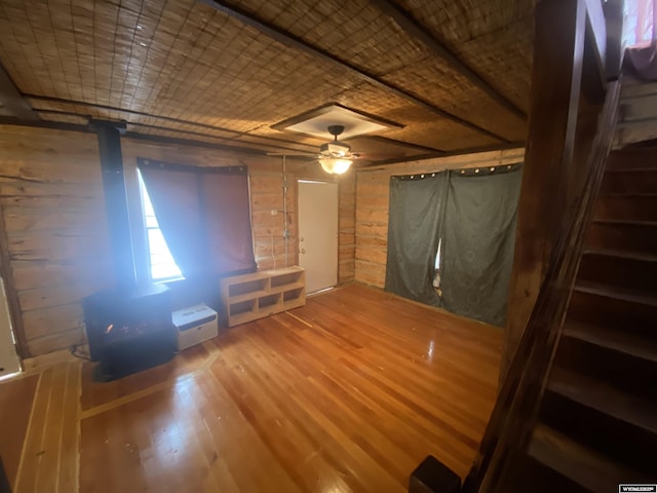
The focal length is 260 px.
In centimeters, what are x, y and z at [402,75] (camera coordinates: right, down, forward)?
(45, -102, 156)

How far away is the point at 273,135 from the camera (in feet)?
9.65

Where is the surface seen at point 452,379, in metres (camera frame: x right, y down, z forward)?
(1.19, 1.28, 2.50)

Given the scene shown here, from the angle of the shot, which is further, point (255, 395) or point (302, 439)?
point (255, 395)

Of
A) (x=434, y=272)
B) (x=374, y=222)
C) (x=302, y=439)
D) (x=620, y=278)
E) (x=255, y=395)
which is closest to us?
(x=620, y=278)

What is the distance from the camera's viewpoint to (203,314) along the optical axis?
3215 mm

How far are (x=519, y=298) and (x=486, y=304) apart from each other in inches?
111

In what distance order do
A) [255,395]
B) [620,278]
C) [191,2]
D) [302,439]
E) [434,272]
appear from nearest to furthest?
[191,2]
[620,278]
[302,439]
[255,395]
[434,272]

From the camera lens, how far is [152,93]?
182cm

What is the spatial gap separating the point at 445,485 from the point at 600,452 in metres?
0.79

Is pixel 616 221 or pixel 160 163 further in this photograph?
pixel 160 163

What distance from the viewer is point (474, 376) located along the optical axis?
2547 mm

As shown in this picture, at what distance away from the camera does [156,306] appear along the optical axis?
9.05ft

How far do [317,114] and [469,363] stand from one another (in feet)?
9.49

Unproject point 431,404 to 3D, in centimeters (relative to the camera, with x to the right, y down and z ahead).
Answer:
(87, 133, 219)

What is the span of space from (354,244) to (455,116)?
3.38 m

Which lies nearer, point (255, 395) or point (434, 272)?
point (255, 395)

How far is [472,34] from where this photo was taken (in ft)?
3.92

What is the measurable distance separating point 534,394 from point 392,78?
5.79 feet

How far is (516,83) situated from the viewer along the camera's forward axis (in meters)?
1.69

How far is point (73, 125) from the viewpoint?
8.46ft

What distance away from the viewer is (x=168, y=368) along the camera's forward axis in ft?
8.74

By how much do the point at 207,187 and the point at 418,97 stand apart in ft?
9.04
